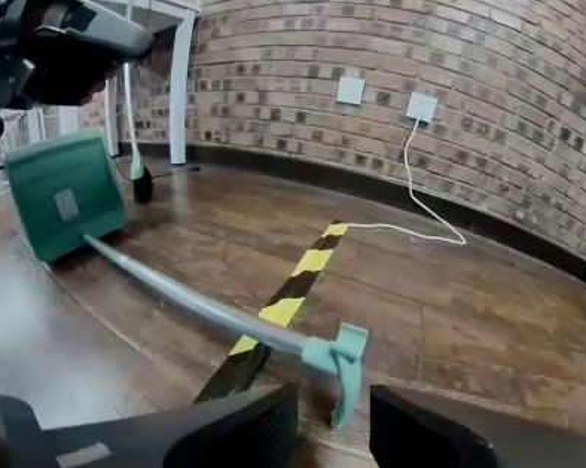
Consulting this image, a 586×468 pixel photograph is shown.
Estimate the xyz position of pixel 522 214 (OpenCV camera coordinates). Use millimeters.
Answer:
(859, -119, 596)

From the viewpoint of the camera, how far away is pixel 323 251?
1.506 feet

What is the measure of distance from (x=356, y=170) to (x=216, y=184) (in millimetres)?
519

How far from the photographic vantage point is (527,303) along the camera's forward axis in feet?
1.108

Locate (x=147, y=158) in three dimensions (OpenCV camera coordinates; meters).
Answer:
(-0.863, -0.468, 1.262)

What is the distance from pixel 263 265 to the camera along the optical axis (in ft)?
1.314

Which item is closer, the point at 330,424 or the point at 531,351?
the point at 330,424

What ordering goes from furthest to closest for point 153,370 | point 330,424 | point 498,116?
point 498,116 → point 153,370 → point 330,424

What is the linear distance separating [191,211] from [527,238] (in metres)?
1.181

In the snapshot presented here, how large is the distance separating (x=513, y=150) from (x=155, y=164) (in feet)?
5.224

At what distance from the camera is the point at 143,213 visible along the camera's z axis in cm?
57.4

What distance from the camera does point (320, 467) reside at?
128 millimetres

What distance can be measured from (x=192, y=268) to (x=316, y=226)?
1.016ft

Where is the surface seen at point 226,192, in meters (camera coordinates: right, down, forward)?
(-0.220, -0.140, 0.759)

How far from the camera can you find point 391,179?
0.792 m

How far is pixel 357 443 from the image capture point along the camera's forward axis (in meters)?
0.145

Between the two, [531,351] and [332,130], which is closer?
[531,351]

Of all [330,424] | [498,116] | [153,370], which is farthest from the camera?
[498,116]

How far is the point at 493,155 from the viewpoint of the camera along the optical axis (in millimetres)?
598

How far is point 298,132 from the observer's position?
2.912 feet

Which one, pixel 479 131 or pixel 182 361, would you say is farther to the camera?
pixel 479 131

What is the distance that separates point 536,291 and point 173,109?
5.078ft

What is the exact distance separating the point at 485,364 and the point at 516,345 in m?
0.111
